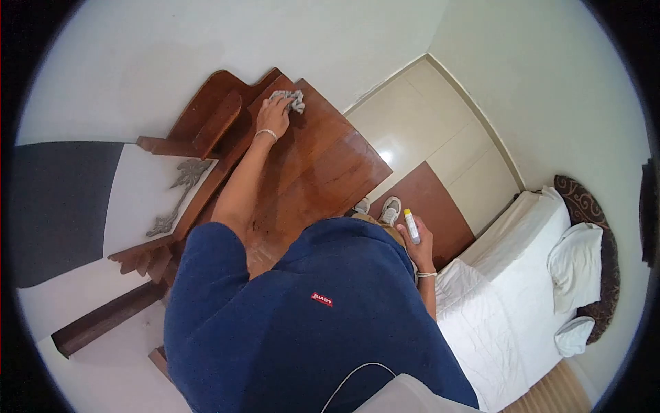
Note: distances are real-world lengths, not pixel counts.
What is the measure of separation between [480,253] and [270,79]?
124.8 centimetres

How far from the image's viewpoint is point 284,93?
530mm

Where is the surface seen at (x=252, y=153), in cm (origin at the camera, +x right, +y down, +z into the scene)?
(-18.9, -14.1, 45.7)

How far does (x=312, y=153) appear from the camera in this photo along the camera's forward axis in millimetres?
683

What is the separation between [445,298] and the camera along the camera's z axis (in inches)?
36.08

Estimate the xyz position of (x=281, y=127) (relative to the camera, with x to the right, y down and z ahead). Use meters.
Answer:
(-0.131, -0.218, 0.499)

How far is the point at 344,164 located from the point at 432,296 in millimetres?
471

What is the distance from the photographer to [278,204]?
2.394ft

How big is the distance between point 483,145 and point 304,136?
4.077 ft

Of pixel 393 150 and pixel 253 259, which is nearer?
pixel 253 259

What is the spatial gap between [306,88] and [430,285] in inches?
28.41

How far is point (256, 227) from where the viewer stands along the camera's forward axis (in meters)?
0.756

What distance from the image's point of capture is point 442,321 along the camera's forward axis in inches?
33.82

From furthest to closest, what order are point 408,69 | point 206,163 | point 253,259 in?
point 408,69, point 253,259, point 206,163

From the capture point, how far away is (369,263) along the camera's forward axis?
33.6 cm

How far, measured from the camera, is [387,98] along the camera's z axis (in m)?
1.208

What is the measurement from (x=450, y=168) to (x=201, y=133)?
137.6 centimetres

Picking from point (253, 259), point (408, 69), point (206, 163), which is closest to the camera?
point (206, 163)

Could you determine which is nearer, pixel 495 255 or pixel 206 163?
pixel 206 163

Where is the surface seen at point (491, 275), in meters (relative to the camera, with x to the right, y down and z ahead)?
(0.777, 0.305, 0.794)

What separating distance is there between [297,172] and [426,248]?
47.0 centimetres

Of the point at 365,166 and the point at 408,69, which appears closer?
the point at 365,166

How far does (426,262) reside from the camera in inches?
19.31
